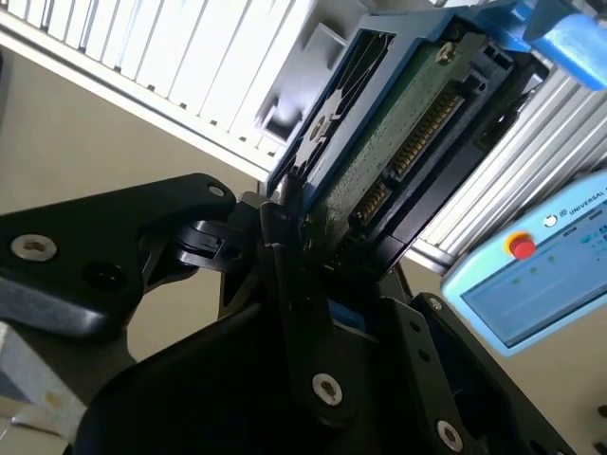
> Can you tell how far pixel (487, 234) is from the camera? Use metres. Just the number.
0.541
> Distance from pixel (13, 290) to pixel (181, 145)? Use metres. Just the number.
1.346
> Where along the depth axis is pixel (57, 297), counting from the camera? Use metres. Just the number.
0.062
> Which one is more distant from the lens: pixel (29, 435) or pixel (181, 145)?
pixel (29, 435)
> Find the depth of pixel (524, 397). Use metres. Just the number.
0.093
> What's the depth to pixel (487, 98)? Use metres. Just the number.
0.092
